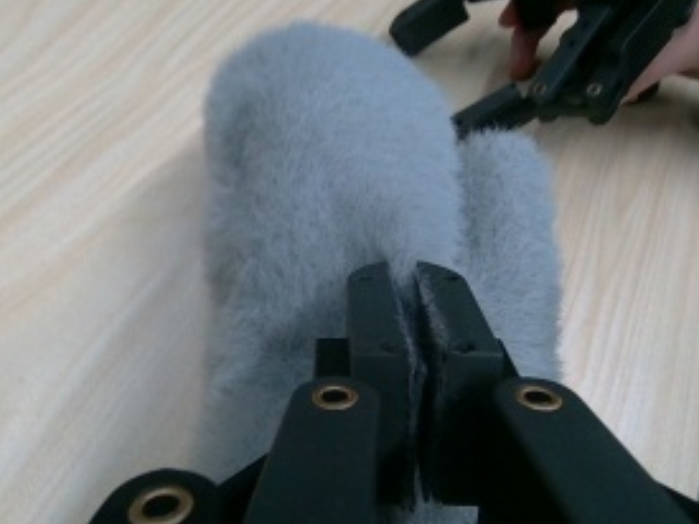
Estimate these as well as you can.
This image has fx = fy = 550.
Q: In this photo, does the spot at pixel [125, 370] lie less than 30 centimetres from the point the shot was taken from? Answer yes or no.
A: Yes.
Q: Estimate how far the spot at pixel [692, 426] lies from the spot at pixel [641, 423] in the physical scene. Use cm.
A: Straight-line distance, the spot at pixel [641, 423] to the spot at pixel [692, 426]: 2.3 centimetres.
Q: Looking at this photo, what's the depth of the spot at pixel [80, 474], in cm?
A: Looking through the camera, the spot at pixel [80, 474] is about 16.4 centimetres away.
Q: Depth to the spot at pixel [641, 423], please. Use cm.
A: In camera coordinates, the spot at pixel [641, 423] has a depth of 21.1 centimetres.
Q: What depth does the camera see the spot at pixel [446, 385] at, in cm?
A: The z-distance from the camera to the spot at pixel [446, 385] is 7.7 centimetres.
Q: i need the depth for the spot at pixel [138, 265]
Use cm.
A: In camera coordinates, the spot at pixel [138, 265] has a depth of 20.6 centimetres.
